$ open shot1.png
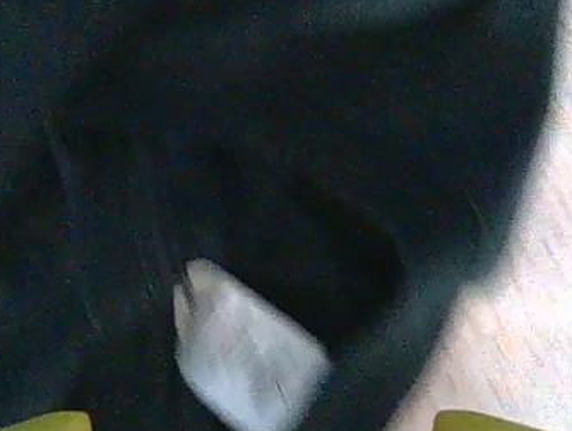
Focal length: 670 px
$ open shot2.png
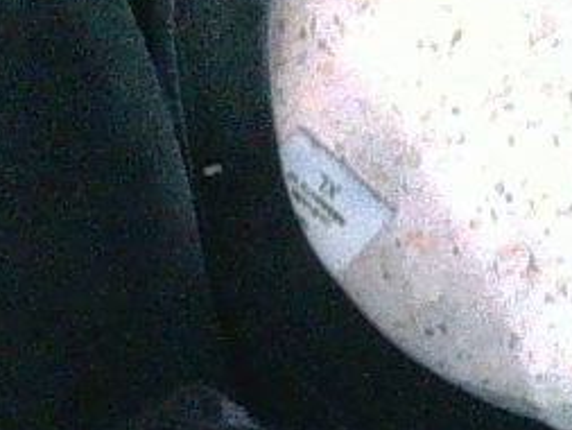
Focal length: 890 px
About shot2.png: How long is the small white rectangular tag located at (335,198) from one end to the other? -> About 2.8 centimeters.
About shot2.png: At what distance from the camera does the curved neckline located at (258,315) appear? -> About 20.7 centimeters.
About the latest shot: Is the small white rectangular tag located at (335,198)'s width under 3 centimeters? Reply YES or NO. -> YES.
